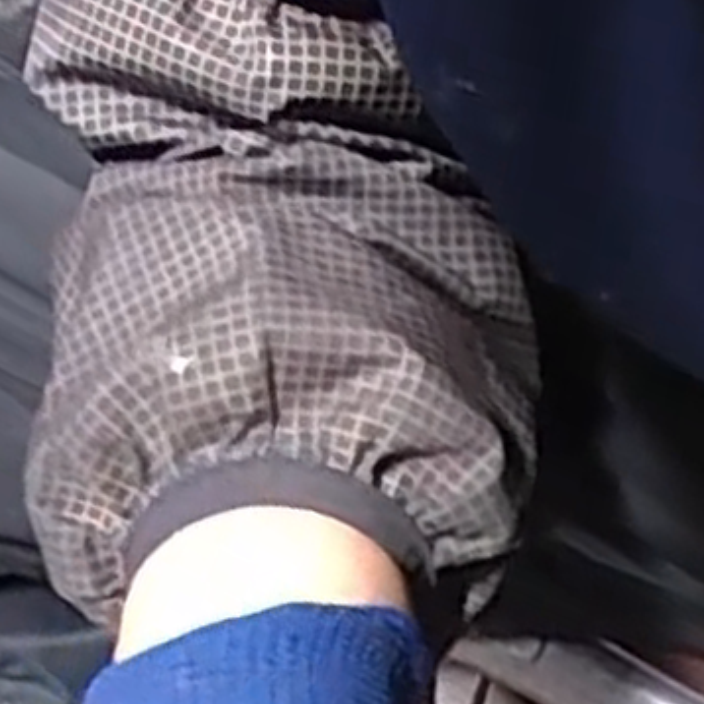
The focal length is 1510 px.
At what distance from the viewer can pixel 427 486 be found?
291 mm

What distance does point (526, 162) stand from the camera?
0.907ft

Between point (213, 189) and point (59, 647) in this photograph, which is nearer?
point (213, 189)

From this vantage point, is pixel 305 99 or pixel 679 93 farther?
pixel 305 99

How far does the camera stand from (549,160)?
274 millimetres

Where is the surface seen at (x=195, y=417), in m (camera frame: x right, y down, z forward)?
(-0.029, 0.012, 0.280)

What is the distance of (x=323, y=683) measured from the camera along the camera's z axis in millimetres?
244

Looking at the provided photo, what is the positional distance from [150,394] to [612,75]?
0.341 feet

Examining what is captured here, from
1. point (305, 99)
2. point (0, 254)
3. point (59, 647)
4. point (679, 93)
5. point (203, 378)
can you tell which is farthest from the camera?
point (59, 647)

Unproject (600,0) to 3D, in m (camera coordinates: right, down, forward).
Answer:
(0.040, -0.056, 0.243)

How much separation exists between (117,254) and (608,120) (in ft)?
0.348

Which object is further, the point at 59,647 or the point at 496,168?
the point at 59,647

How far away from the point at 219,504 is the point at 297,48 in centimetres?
9.5

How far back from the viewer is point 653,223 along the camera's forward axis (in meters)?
0.275

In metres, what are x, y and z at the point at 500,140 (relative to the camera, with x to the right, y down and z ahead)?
(0.027, -0.038, 0.275)

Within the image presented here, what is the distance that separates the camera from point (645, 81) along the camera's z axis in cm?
25.1

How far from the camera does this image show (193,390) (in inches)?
10.96

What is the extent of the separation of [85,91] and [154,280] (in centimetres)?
5.2

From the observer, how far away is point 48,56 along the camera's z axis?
0.327 meters

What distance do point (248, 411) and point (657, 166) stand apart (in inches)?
3.35

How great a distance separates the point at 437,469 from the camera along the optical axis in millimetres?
291

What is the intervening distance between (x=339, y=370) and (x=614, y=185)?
6.0 centimetres

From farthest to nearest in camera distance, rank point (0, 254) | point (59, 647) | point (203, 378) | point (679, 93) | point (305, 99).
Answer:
1. point (59, 647)
2. point (0, 254)
3. point (305, 99)
4. point (203, 378)
5. point (679, 93)
